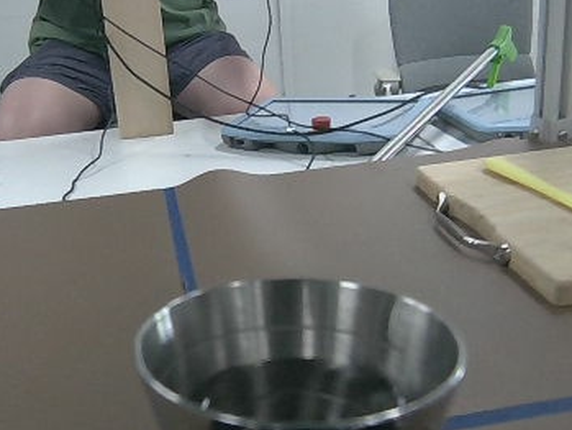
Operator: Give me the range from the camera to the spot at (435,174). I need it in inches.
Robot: 25.8 in
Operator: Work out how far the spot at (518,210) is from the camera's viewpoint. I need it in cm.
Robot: 56.7 cm
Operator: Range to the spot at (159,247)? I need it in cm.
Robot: 58.7 cm
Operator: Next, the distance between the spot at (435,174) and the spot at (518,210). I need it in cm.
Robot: 10.2 cm
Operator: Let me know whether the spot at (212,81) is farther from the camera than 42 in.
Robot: yes
